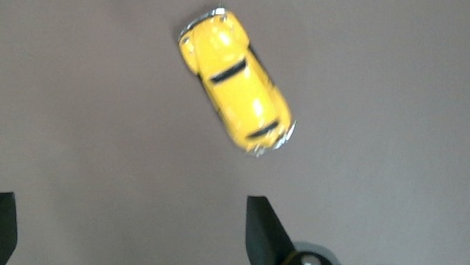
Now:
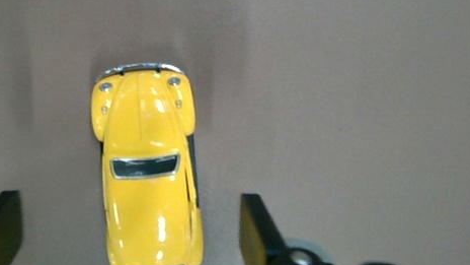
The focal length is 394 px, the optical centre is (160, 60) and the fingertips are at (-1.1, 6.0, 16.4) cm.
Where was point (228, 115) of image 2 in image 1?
[266, 23]
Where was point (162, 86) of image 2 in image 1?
[218, 24]
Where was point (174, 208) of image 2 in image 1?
[257, 89]
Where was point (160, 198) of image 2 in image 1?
[245, 87]
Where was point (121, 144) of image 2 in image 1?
[209, 67]
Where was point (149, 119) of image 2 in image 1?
[219, 46]
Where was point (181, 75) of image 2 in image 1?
[226, 13]
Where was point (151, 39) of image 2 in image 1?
[199, 0]
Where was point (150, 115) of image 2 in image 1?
[218, 44]
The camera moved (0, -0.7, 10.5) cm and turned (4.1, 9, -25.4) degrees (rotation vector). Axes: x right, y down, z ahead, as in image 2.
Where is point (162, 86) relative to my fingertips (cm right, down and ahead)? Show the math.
In image 1: (218, 24)
Lens distortion: small
Corrected for the turn = (218, 24) rotated by (-4.1, -9, 25.4) degrees = (161, 66)
Disparity in y = 66 − 86 = -20 px
Pixels from centre = 66 − 60 = 6 px
Depth = (focal length × move down − pixels from centre × move ahead) ÷ disparity = (394 × (-0.7) − 6 × 10.5) ÷ (-20) = (-275.8 − 63) ÷ (-20) = -338.8 ÷ (-20) = 16.9 cm
Right of the camera = (x − centre x) × depth ÷ focal length = (162 − 160) × 16.9 ÷ 394 = 0.1 cm
Down from the camera = (y − centre y) × depth ÷ focal length = (86 − 60) × 16.9 ÷ 394 = 1.1 cm
From the fingertips = (right, down, depth) − fingertips = (0.1, 1.1, 16.9) − (-1.1, 6.0, 16.4) = (1.2, -4.9, 0.5) cm
Between the fingers? no
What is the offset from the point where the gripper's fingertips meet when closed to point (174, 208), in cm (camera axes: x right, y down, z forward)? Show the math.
In image 1: (257, 89)
Lens distortion: small
Corrected for the turn = (257, 89) rotated by (-4.1, -9, 25.4) degrees = (168, 141)
Disparity in y = 141 − 208 = -67 px
Pixels from centre = 141 − 60 = 81 px
Depth = (focal length × move down − pixels from centre × move ahead) ÷ disparity = (394 × (-0.7) − 81 × 10.5) ÷ (-67) = (-275.8 − 850.5) ÷ (-67) = -1126.3 ÷ (-67) = 16.8 cm
Right of the camera = (x − centre x) × depth ÷ focal length = (174 − 160) × 16.8 ÷ 394 = 0.6 cm
Down from the camera = (y − centre y) × depth ÷ focal length = (208 − 60) × 16.8 ÷ 394 = 6.3 cm
From the fingertips = (right, down, depth) − fingertips = (0.6, 6.3, 16.8) − (-1.1, 6.0, 16.4) = (1.7, 0.3, 0.4) cm
Between the fingers? yes
